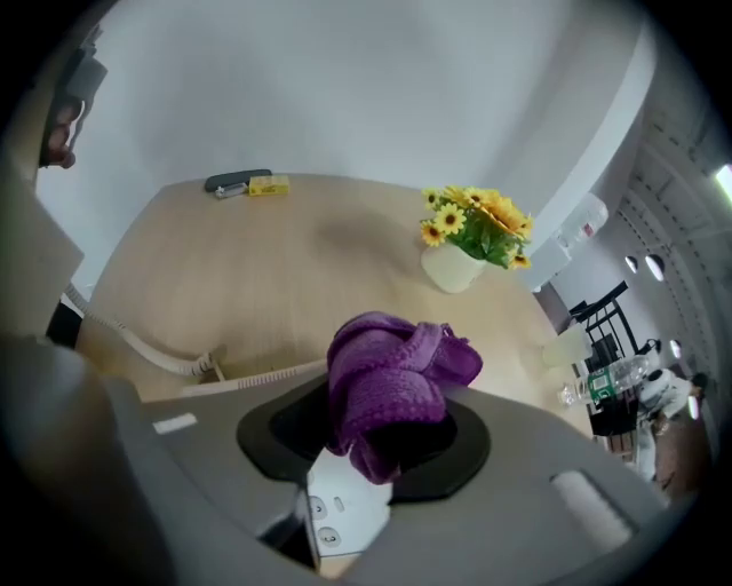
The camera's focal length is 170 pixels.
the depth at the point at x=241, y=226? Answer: 25.4 centimetres
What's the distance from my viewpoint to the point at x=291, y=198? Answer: 33.8 centimetres
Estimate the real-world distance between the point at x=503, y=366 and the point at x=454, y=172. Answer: 70.1 centimetres
